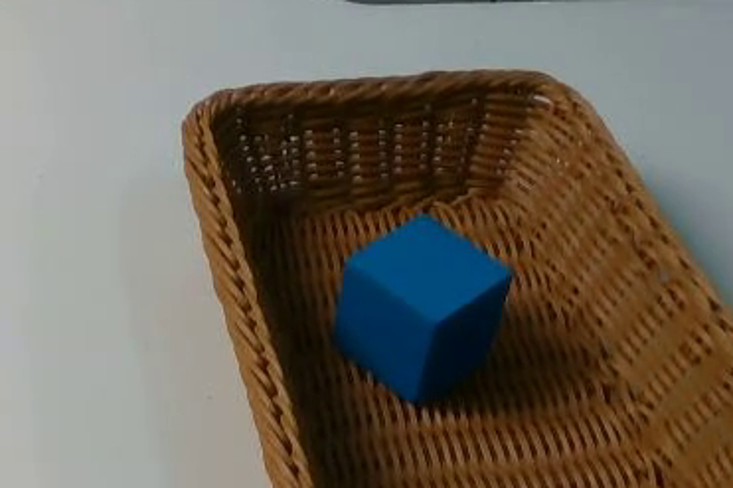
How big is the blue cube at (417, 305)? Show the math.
Physical size ~ 6.9 cm
Endpoints: (372, 374), (462, 240)
Size in pixels = sqrt((462 - 372)**2 + (374 - 240)**2) = 161 px
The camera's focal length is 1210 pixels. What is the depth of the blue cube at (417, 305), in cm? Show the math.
Depth = focal length * physical size / size in pixels = 1210 * 6.9 / 161 = 51.9 cm
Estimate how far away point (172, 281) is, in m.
0.584
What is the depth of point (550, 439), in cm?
51.5
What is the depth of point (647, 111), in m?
0.704
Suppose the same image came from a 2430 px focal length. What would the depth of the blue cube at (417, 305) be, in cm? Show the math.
Depth = focal length * physical size / size in pixels = 2430 * 6.9 / 161 = 104.1 cm
